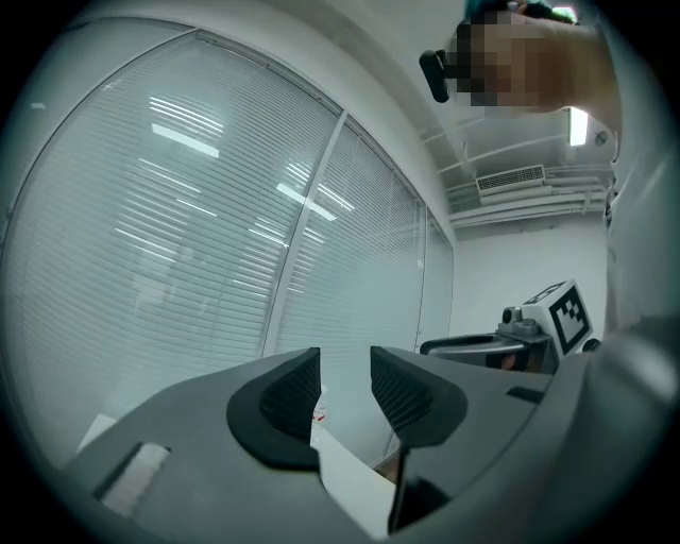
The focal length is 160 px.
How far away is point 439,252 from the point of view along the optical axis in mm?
1682

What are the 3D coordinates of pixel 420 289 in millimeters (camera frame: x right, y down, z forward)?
(650, 150, 1243)

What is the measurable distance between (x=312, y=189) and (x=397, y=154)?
3.546ft

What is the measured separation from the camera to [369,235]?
0.849 metres

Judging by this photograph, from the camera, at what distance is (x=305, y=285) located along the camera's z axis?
0.591 m

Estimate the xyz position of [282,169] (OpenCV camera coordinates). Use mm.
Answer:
(-224, -387, 528)

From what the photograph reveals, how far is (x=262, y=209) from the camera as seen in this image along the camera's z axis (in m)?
0.488

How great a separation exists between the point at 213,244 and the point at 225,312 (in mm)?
205

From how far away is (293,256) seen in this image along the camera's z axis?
54.1cm

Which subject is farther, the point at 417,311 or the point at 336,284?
the point at 417,311

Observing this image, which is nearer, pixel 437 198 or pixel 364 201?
pixel 364 201

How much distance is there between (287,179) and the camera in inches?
21.30

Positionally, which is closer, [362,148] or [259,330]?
[259,330]

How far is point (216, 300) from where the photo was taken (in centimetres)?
39.6

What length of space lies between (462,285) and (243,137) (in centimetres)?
267.7

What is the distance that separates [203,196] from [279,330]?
500mm

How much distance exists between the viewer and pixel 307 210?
58.7 centimetres
